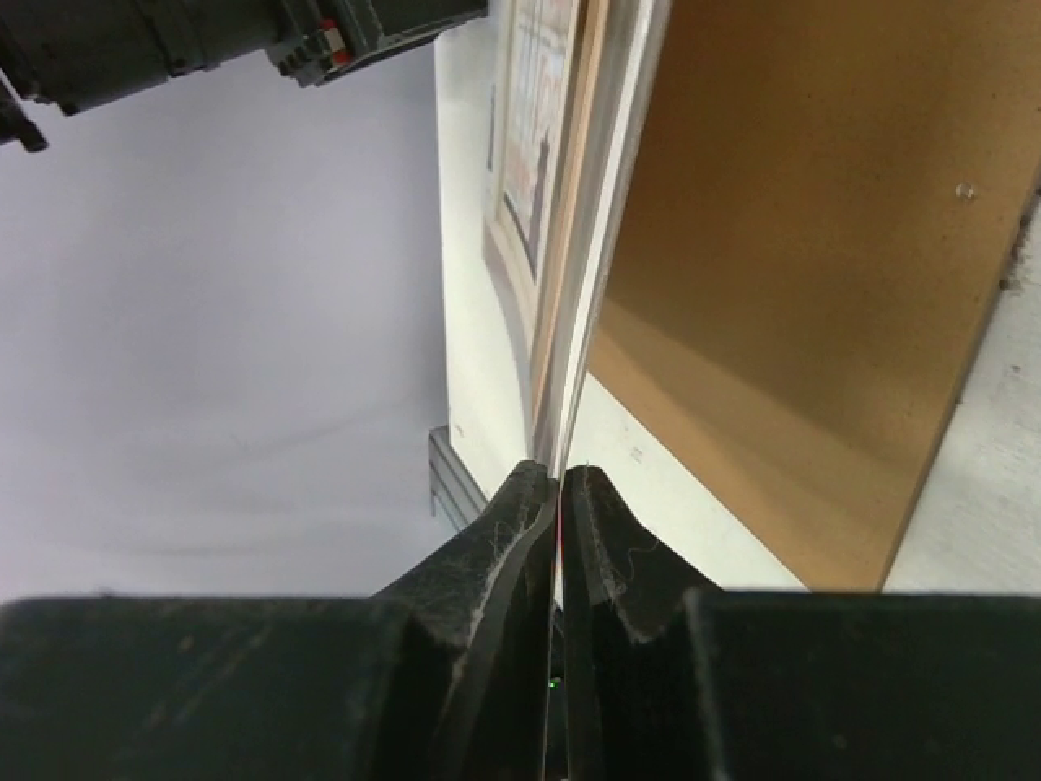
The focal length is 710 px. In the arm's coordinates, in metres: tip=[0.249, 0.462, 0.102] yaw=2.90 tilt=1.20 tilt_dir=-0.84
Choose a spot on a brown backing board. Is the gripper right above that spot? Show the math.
Brown backing board: at (809, 267)
Where the gripper would land: (864, 413)
Offset right in the image ≈ -0.025 m
Offset up in the image ≈ 0.035 m
Image right, in the arm's axes = (cos(yaw), sin(yaw)) = (cos(2.90), sin(2.90)) = (-0.971, 0.239)
Image up, in the arm's axes = (-sin(yaw), cos(yaw)) = (-0.239, -0.971)
Move = offset right × image right + offset up × image up = -0.025 × (-0.971, 0.239) + 0.035 × (-0.239, -0.971) = (0.016, -0.040) m
Target = tip + move = (0.249, 0.462) + (0.016, -0.040) = (0.265, 0.422) m
Length of the move = √(0.016² + (-0.040)²) = 0.043 m
Lined up (within 0.02 m)? 0.043 ≥ 0.02, so no
